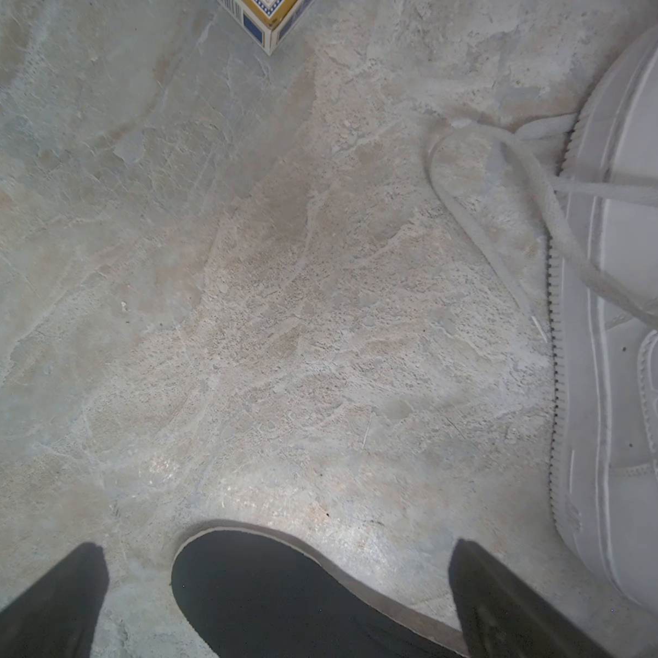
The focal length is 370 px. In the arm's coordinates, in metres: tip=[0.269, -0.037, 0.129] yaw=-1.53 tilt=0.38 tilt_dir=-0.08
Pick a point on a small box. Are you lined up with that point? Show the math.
Small box: at (271, 23)
Where the gripper would land: (272, 419)
Error right in the image ≈ 0.001 m
Error up in the image ≈ 0.188 m
Image right, in the arm's axes = (cos(yaw), sin(yaw)) = (cos(-1.53), sin(-1.53)) = (0.041, -0.999)
Image up, in the arm's axes = (-sin(yaw), cos(yaw)) = (0.999, 0.041)
Move = error right · image right + error up · image up = 0.001 · (0.041, -0.999) + 0.188 · (0.999, 0.041) = (0.188, 0.007) m
Target = tip + move = (0.269, -0.037) + (0.188, 0.007) = (0.457, -0.030) m
Length of the move = √(0.188² + 0.007²) = 0.188 m
Lined up (within 0.02 m)? 0.188 ≥ 0.02, so no
